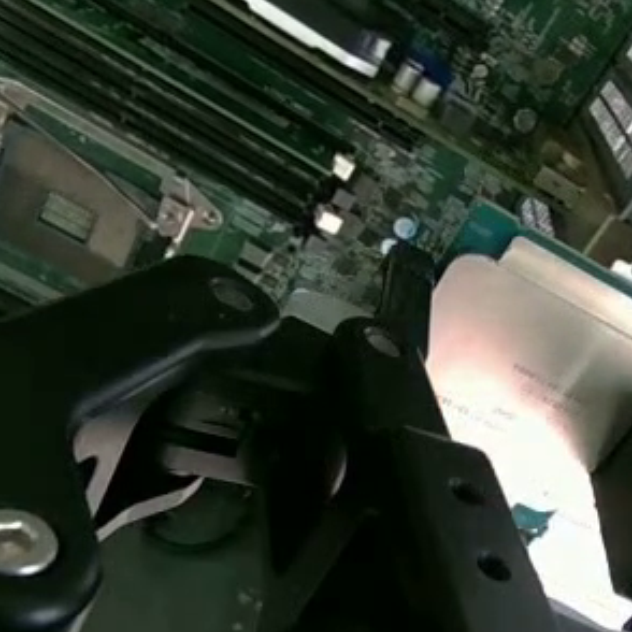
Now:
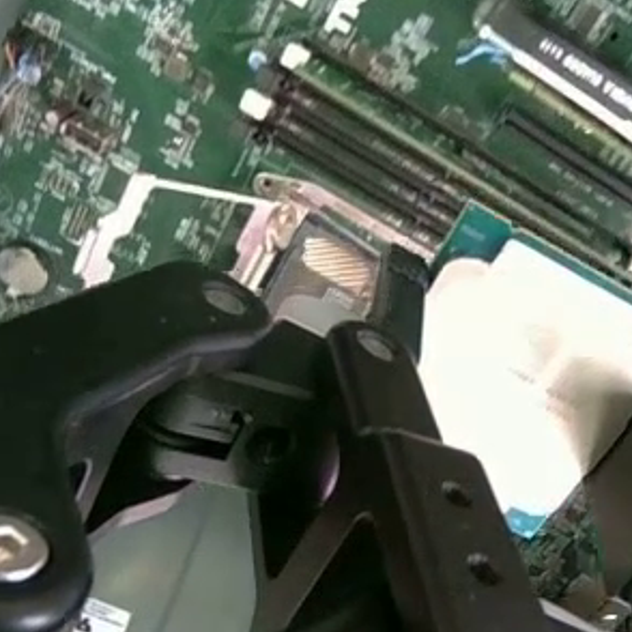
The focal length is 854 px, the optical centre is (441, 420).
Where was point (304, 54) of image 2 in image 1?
out of view
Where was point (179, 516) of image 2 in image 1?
out of view
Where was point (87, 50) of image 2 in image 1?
out of view
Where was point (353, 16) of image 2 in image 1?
out of view
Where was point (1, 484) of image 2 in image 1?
on the gripper
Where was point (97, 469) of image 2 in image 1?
on the gripper
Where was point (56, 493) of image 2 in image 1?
on the gripper
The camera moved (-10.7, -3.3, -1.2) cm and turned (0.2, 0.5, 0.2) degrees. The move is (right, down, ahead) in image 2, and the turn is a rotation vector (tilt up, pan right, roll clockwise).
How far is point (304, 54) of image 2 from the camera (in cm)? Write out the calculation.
Same point in image 1: out of view, so can't triangulate
Estimated depth ≈ 27.0 cm
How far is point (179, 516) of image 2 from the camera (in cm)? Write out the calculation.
Same point in image 1: out of view, so can't triangulate
Estimated depth ≈ 33.7 cm
